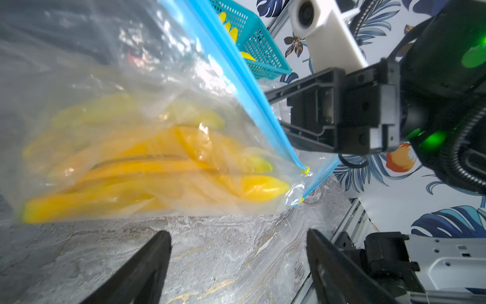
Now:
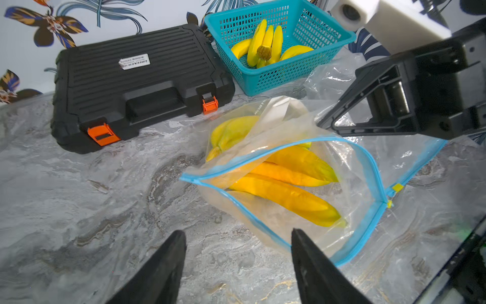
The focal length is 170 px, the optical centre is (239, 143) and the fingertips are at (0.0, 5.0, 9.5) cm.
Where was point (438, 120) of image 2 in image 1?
[358, 132]
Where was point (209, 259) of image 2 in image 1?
[69, 271]
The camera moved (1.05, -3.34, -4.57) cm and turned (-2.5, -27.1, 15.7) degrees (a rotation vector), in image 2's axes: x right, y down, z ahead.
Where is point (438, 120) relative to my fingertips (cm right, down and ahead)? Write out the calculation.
In image 1: (358, 132)
Lens distortion: small
Without the rotation = (358, 132) rotated by (2.5, 27.1, -15.7) degrees = (543, 41)
Shift in x = 543 - 438 = 105 px
Pixels from centre = 543 - 239 = 304 px
Depth = (focal length * move right - pixels from centre * move ahead) / shift = (170 * 1.05 - 304 * (-4.57)) / 105 = (178.5 - (-1389.28)) / 105 = 1567.78 / 105 = 14.9 cm
Right of the camera = (x - centre x) * depth / focal length = (438 - 239) * 14.9 / 170 = 17.4 cm
Down from the camera = (y - centre y) * depth / focal length = (120 - 143) * 14.9 / 170 = -2.0 cm
Offset = (right, down, depth) - fingertips = (17.4, -2.0, 14.9) - (0.0, 5.0, 9.5) = (17.4, -7.0, 5.4) cm
If I closed now, would that point be between the fingertips? no
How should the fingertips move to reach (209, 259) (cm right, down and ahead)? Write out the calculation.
In image 1: (69, 271)
Lens distortion: small
Without the rotation = (69, 271) rotated by (2.5, 27.1, -15.7) degrees = (213, 254)
Shift in y = 254 - 259 = -5 px, too small to triangulate
Estimated depth ≈ 27.9 cm
Right of the camera ≈ -4.9 cm
Down from the camera ≈ 17.9 cm
Offset = (right, down, depth) - fingertips = (-4.9, 17.9, 27.9) - (0.0, 5.0, 9.5) = (-4.9, 12.9, 18.4) cm
If I closed now, would that point be between the fingertips? no
